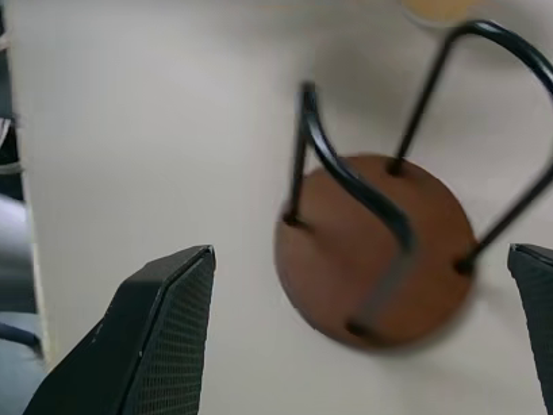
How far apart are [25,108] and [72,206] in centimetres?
7.3

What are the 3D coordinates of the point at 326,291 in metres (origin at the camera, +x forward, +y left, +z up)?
(0.261, -0.025, -0.041)

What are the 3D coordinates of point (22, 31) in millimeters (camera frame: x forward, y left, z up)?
(341, 159, 111)

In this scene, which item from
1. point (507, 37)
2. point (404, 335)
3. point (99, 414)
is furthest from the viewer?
point (404, 335)

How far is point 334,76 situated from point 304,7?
0.061m

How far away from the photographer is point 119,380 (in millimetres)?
65

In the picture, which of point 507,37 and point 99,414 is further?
point 507,37

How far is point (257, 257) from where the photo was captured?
0.905 ft

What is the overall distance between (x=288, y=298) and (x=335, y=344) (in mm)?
32

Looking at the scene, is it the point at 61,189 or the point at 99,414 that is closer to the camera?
the point at 99,414

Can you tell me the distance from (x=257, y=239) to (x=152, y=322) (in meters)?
0.206

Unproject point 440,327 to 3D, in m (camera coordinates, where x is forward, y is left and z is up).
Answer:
(0.253, -0.079, -0.058)

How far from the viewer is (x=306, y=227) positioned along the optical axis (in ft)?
0.902

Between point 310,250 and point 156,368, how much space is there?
20.1 cm

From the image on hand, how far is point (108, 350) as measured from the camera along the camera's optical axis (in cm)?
6.9

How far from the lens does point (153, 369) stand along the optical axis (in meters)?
0.071

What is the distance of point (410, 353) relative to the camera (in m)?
0.253

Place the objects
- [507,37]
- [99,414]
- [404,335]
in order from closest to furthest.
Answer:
[99,414] → [507,37] → [404,335]

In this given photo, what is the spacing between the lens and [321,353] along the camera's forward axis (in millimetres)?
254

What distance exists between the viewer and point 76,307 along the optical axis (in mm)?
267

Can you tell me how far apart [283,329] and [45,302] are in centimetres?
11.8

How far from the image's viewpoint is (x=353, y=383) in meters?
0.248
